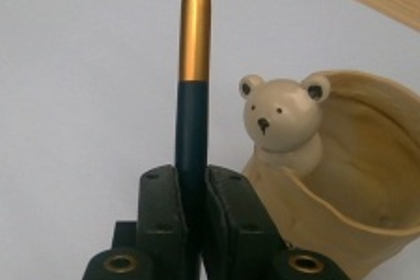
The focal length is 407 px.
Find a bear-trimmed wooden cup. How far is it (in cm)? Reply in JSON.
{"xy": [387, 180], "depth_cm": 20.1}
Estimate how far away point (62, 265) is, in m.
0.230
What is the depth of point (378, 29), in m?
0.282
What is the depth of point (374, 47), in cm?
27.5
